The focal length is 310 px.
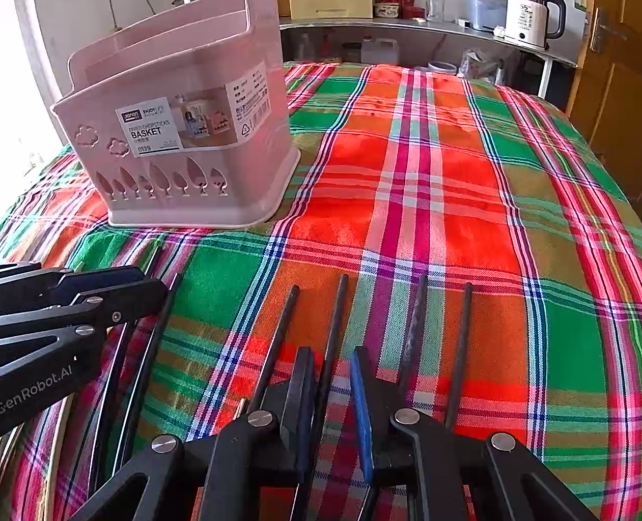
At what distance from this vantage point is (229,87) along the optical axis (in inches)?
5.00

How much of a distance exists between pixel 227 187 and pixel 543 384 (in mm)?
190

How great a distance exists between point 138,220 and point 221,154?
96mm

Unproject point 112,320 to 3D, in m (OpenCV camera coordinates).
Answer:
(-0.094, 0.025, 0.117)

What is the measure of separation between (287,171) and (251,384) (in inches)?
5.76

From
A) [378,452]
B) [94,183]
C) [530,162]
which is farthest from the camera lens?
[530,162]

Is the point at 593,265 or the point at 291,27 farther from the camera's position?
the point at 291,27

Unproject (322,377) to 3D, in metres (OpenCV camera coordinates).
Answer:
(0.000, 0.047, 0.122)

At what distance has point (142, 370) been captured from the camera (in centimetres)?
12.8

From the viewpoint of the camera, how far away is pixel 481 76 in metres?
1.043

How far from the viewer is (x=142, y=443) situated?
0.105 meters

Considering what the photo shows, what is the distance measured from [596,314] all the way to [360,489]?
0.150m

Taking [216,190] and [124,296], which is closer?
[124,296]

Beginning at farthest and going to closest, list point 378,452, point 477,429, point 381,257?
point 381,257 > point 477,429 > point 378,452

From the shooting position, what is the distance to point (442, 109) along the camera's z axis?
291 mm

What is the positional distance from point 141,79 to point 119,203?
109 mm

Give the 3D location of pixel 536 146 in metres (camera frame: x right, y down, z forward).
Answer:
(0.209, -0.116, 0.239)

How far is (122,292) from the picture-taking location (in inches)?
4.90

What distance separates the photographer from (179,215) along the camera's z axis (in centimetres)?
19.1

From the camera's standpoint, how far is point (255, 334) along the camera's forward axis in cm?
13.8

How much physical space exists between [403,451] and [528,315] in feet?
0.339

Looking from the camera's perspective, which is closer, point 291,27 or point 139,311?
point 139,311

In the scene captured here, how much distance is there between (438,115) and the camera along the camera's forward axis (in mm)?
278
